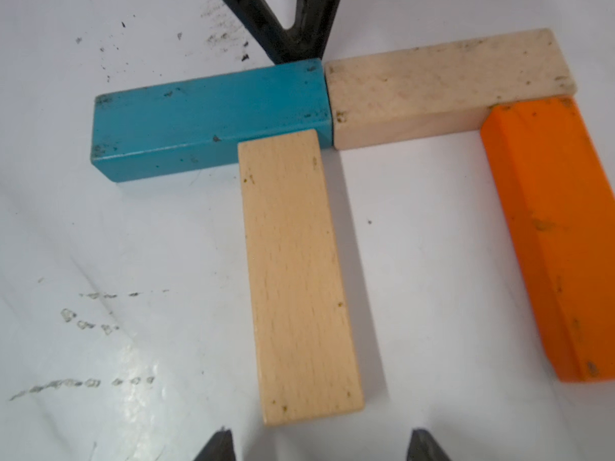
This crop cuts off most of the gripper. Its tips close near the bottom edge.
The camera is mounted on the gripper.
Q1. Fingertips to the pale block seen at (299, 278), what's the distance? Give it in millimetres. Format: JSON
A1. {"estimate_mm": 47}

